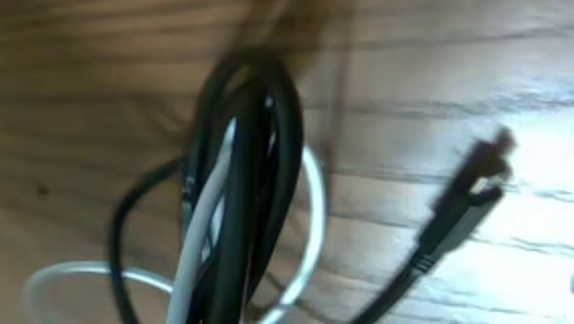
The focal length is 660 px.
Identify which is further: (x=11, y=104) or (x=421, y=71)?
(x=11, y=104)

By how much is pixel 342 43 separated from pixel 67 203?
0.426 ft

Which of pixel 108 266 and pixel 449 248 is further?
pixel 108 266

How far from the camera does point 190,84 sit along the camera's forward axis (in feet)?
0.60

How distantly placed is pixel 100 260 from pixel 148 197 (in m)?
0.05

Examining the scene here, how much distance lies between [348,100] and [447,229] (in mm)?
39

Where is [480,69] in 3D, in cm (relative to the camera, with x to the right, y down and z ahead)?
(4.0, -1.9, 14.9)

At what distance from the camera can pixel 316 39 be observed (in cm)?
16.1

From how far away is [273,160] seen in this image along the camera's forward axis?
5.86 inches

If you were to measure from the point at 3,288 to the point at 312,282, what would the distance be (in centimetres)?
16.9

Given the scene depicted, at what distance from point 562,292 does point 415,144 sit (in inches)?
1.89

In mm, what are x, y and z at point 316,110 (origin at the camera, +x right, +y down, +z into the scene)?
(7, -13, 171)

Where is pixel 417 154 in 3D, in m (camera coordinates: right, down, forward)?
(0.030, -0.002, 0.165)

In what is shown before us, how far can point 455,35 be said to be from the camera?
0.484ft

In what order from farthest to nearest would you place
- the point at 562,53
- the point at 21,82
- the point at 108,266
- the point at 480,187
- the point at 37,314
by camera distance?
the point at 37,314, the point at 108,266, the point at 21,82, the point at 480,187, the point at 562,53

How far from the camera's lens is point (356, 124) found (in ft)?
0.55

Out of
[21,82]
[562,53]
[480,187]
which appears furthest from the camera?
[21,82]

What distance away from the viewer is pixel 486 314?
179 millimetres

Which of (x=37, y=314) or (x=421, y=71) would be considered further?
(x=37, y=314)

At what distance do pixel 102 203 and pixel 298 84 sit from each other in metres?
0.10

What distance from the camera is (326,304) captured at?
0.663ft

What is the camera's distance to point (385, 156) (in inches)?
6.65

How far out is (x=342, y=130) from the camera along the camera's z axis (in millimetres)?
171
